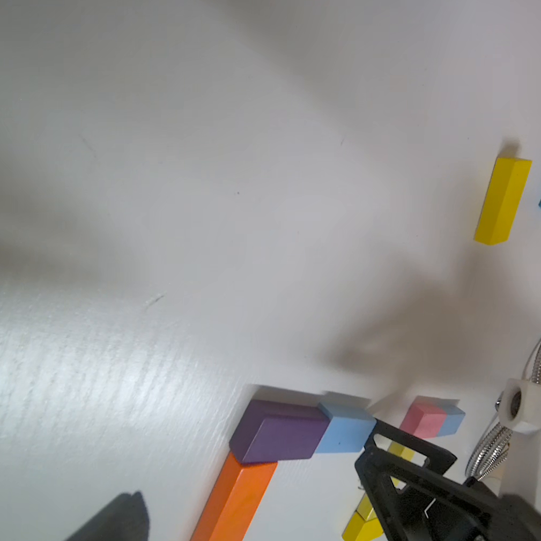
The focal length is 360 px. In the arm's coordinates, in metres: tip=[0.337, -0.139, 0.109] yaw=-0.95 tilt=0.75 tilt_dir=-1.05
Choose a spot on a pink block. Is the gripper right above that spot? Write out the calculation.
Pink block: at (421, 421)
Spot straight below the gripper: (173, 349)
Error right in the image ≈ 0.196 m
Error up in the image ≈ -0.168 m
Image right, in the arm's axes = (cos(yaw), sin(yaw)) = (cos(-0.95), sin(-0.95)) = (0.582, -0.813)
Image up, in the arm's axes = (-sin(yaw), cos(yaw)) = (0.813, 0.582)
Move = error right × image right + error up × image up = 0.196 × (0.582, -0.813) + (-0.168) × (0.813, 0.582) = (-0.023, -0.257) m
New position = tip + move = (0.337, -0.139) + (-0.023, -0.257) = (0.314, -0.396) m
Distance to move = √((-0.023)² + (-0.257)²) = 0.258 m
Lined up (within 0.02 m)? 0.258 ≥ 0.02, so no
